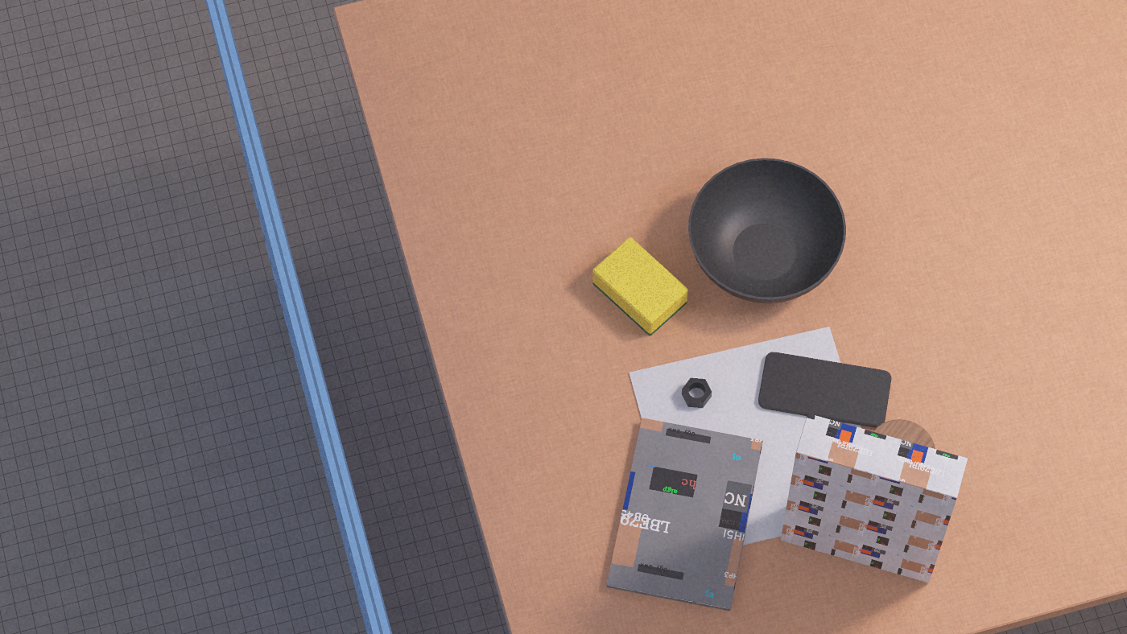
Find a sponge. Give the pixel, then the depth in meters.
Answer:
(640, 286), 3.494 meters

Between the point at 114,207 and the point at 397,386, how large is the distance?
21.58 inches

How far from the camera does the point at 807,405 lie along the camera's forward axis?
3.458 m

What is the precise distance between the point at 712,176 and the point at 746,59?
0.225 meters

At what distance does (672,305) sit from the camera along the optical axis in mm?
3487

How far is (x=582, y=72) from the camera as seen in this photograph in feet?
12.027

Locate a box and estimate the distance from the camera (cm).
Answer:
(871, 497), 318.2 cm

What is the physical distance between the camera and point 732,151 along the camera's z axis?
3615 millimetres

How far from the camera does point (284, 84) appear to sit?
4527mm

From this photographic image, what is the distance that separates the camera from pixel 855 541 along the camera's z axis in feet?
10.897

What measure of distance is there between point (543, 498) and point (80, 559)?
105.1 cm

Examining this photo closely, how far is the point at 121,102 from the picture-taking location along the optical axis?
14.819 ft

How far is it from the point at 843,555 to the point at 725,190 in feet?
1.629

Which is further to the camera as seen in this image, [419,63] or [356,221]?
[356,221]

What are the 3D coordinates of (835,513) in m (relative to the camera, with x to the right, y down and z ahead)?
(0.316, 0.228, 3.260)

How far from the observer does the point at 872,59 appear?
3.669 meters

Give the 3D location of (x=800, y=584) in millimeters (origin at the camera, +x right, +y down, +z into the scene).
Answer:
(284, 321, 3373)

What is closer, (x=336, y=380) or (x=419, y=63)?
(x=419, y=63)
